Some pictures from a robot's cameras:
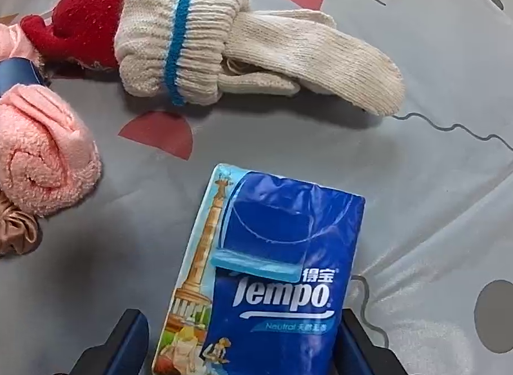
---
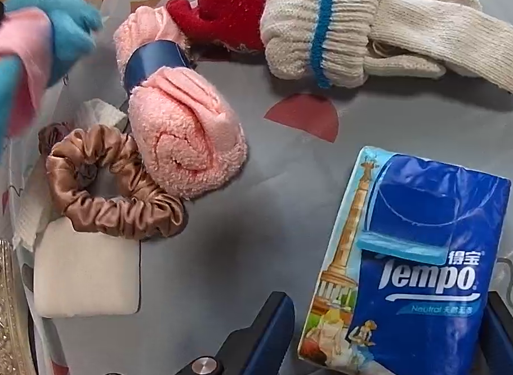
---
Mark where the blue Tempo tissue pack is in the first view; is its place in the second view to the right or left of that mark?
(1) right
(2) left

(1) right

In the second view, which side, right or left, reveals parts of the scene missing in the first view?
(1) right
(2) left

(2) left

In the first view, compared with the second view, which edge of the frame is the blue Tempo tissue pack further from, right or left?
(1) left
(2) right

(2) right

